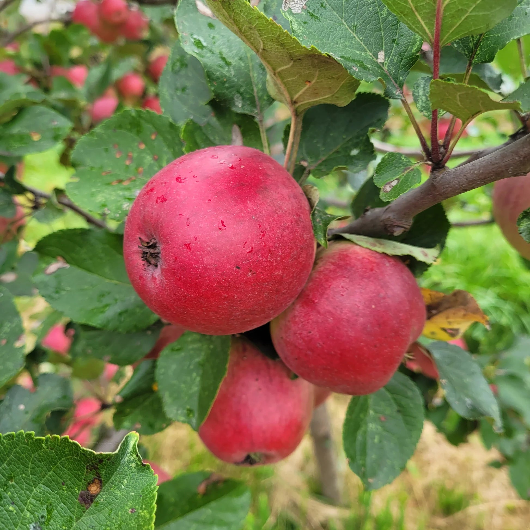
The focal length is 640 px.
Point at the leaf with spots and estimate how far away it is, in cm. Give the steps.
Pixel: (89, 280)
Opposite edges: (44, 238), (143, 328)
Span in pixels = sqrt((143 - 44)^2 + (328 - 238)^2) = 134 px
Actual span: about 5.9 cm
Depth = focal length * actual span / span in pixels = 640 * 5.9 / 134 = 28.2 cm
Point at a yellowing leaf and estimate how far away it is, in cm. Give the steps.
Pixel: (450, 314)
Opposite edges: (427, 315), (483, 313)
Span in pixels = sqrt((483 - 427)^2 + (315 - 313)^2) = 56 px
Actual span: about 2.5 cm
Depth = focal length * actual span / span in pixels = 640 * 2.5 / 56 = 28.6 cm
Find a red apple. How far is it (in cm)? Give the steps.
Pixel: (220, 240)
Opposite edges: (140, 296), (298, 185)
Span in pixels = sqrt((298 - 140)^2 + (296 - 185)^2) = 193 px
Actual span: about 6.7 cm
Depth = focal length * actual span / span in pixels = 640 * 6.7 / 193 = 22.2 cm
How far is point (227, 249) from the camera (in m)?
0.22
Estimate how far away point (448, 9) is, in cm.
20.4
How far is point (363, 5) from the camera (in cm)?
22.4
